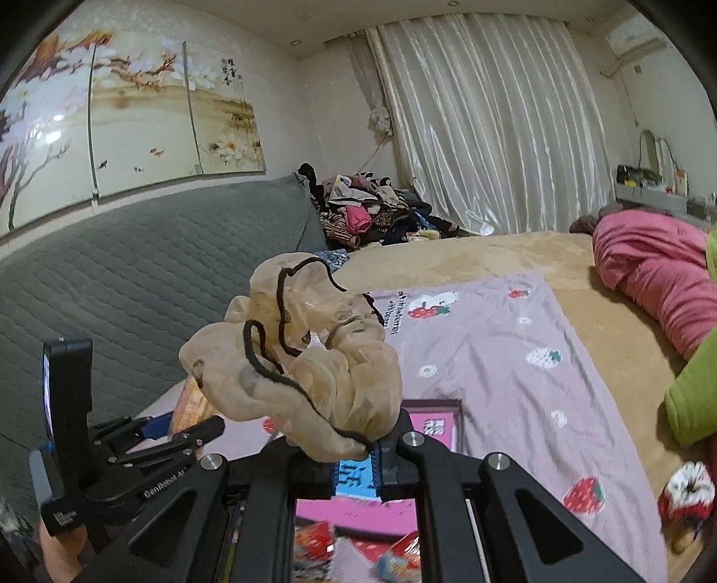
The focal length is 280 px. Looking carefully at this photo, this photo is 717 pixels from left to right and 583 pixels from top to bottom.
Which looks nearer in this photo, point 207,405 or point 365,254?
point 207,405

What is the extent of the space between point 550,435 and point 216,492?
42.0cm

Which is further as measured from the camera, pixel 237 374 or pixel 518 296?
pixel 518 296

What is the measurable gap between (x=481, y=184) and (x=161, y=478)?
2.558 meters

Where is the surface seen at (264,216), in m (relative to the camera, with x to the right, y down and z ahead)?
(-0.466, -0.379, 1.300)

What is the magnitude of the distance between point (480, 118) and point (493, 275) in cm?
188.2

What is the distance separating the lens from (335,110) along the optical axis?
2363 mm

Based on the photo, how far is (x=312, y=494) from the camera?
0.209 feet

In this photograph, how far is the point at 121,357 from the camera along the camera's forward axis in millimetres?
543

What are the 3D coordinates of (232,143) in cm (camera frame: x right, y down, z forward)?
(-74.0, -89.4, 136.4)

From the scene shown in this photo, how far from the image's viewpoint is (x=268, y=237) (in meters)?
1.286

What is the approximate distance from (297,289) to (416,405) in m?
0.387

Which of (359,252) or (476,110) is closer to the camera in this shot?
(359,252)

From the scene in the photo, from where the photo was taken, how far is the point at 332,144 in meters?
2.499

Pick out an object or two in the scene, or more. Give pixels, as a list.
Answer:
- dark cord (289, 349)

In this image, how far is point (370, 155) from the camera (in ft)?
8.014

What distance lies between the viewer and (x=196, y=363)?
7.0 cm

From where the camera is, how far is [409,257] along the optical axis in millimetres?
1320
